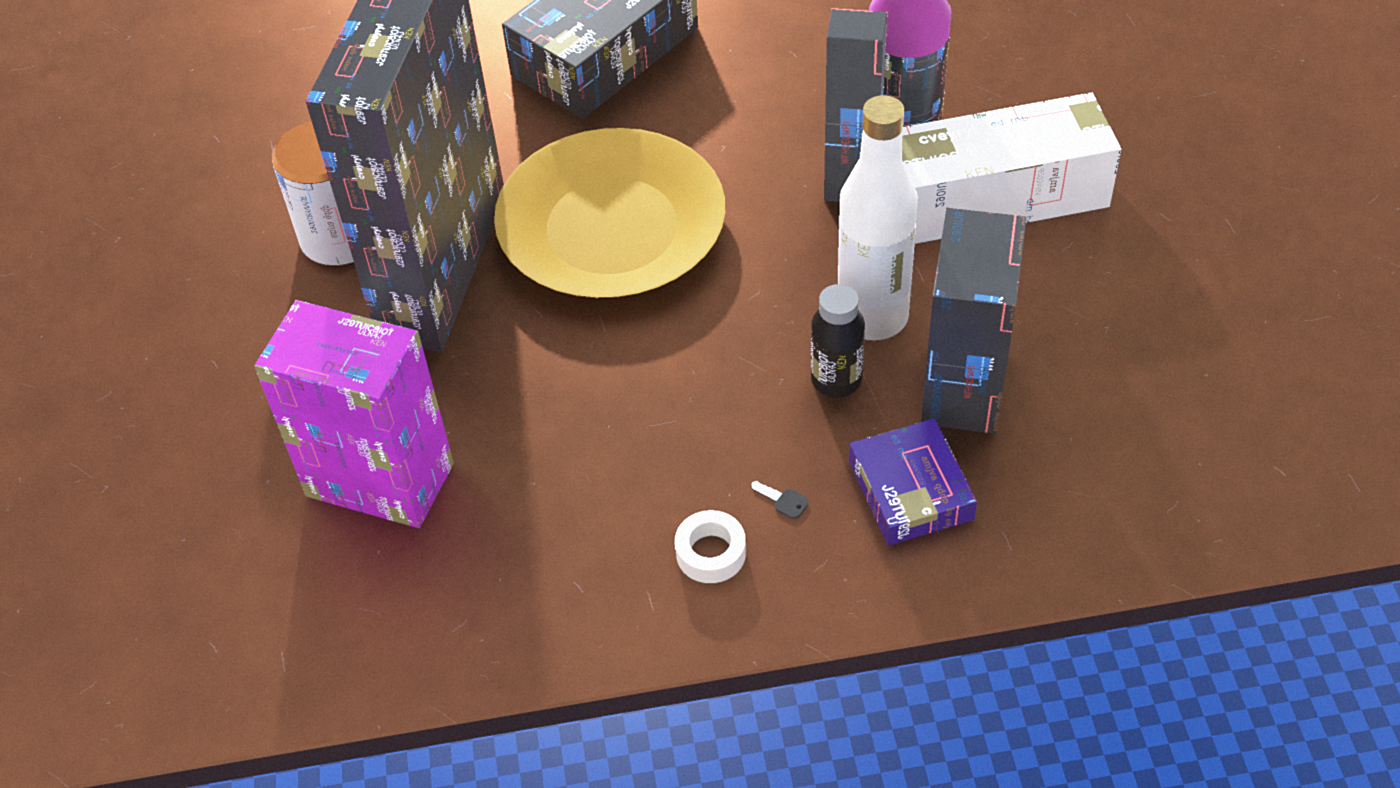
camera depth of point 895,50 (m):
1.47
camera depth of point 1107,493 (m):
1.35
camera depth of the box located at 912,481 (m):
1.33
camera depth of point 245,597 (m):
1.32
camera depth of point 358,753 (m):
1.26
